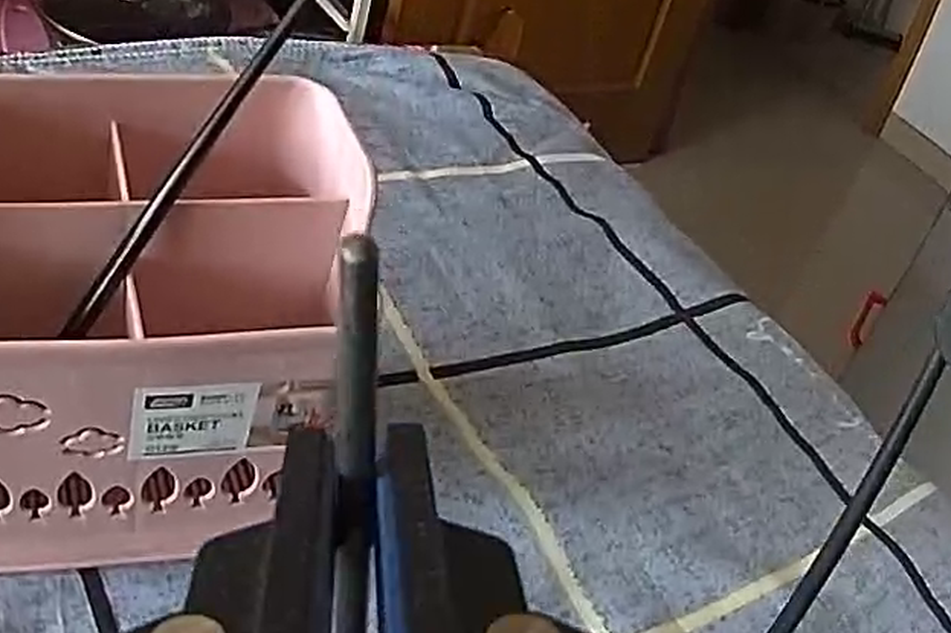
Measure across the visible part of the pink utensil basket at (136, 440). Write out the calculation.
Real size ≈ 16.9 cm
Opposite edges: (125, 75), (125, 562)
Size in pixels = 562 − 75 = 487 px
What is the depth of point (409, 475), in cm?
10.7
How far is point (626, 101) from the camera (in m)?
2.001
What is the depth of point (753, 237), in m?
2.003
